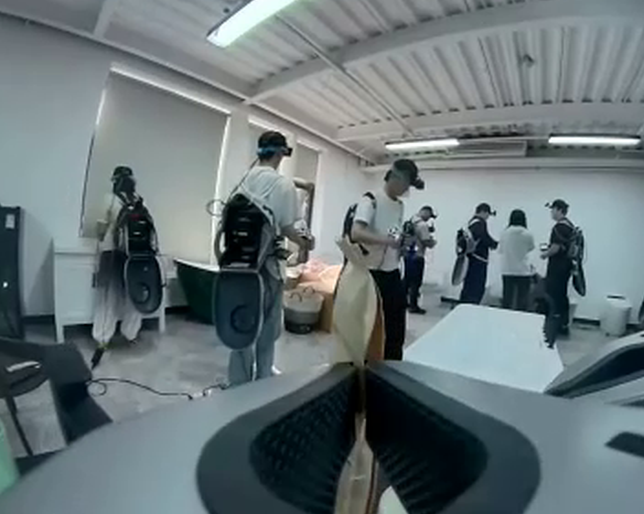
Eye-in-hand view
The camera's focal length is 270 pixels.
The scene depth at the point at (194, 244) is 327 cm.
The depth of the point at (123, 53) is 212 cm.
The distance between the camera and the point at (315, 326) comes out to 304 cm.
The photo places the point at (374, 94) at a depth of 274 cm.
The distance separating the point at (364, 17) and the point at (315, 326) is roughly 303 cm.
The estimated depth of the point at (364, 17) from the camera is 174 cm.
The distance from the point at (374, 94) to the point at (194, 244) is 277 cm.
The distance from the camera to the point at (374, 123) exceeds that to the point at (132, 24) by 207 cm.
